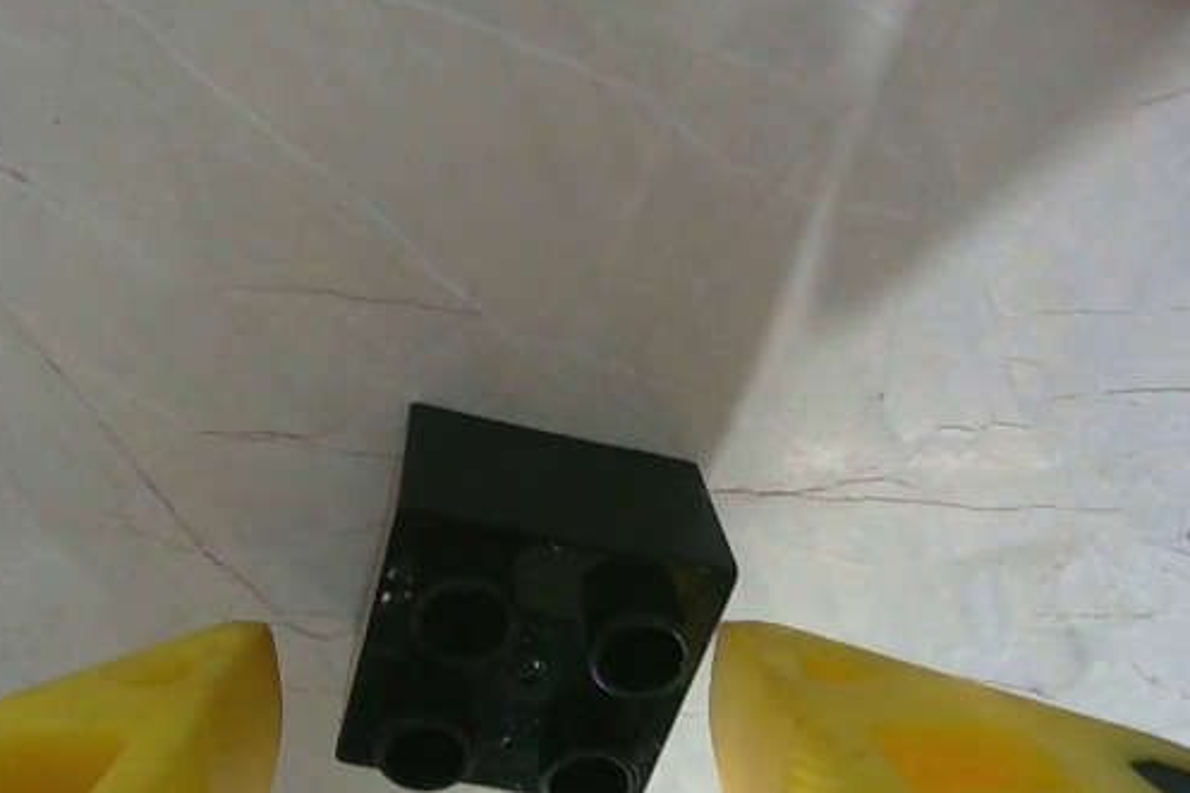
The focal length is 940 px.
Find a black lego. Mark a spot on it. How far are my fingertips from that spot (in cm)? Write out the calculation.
Where the fingertips would meet: pixel (494, 675), depth ~ 9.3 cm
Black lego: pixel (537, 616), depth ~ 8.4 cm
Ahead = object depth - fingertip depth = 8.4 - 9.3 = -0.9 cm
Right of the fingertips ~ 0.4 cm
Down from the fingertips ~ -0.9 cm
Straight-line distance = sqrt(ahead**2 + right**2 + down**2) = sqrt((-0.9)**2 + 0.4**2 + (-0.9)**2) = 1.3 cm
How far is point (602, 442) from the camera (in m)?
0.101
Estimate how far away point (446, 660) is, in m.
0.082
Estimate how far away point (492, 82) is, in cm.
8.6
